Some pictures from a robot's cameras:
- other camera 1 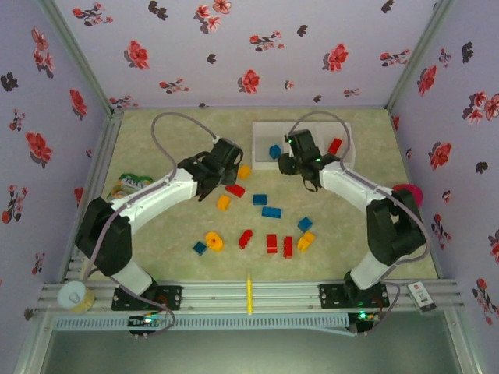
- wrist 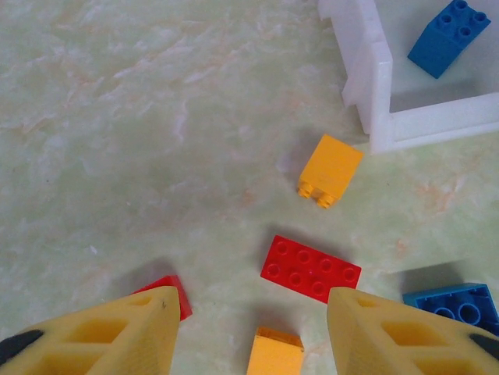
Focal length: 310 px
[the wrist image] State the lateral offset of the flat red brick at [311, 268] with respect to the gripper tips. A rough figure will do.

40 millimeters right, approximately.

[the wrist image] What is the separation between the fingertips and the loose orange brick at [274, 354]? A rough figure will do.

Around 121 millimeters, I'd say.

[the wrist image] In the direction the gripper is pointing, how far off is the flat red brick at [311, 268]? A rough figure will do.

Approximately 89 millimeters.

